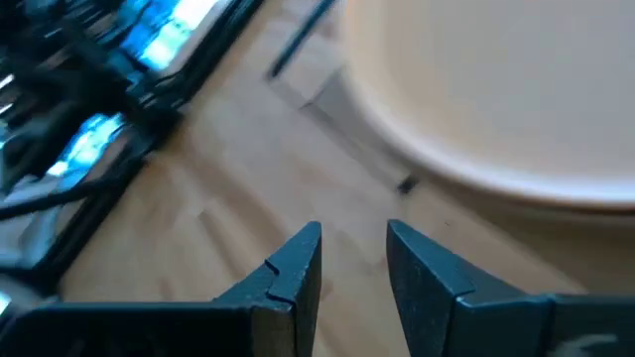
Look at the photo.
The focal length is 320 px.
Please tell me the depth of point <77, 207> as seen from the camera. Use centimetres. 64.4cm.
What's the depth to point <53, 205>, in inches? 22.3in.
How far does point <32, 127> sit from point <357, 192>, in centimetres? 97.9cm.
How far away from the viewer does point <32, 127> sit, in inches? 33.5in.
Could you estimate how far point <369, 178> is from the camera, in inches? 13.1in.
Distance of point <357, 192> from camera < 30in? Yes.
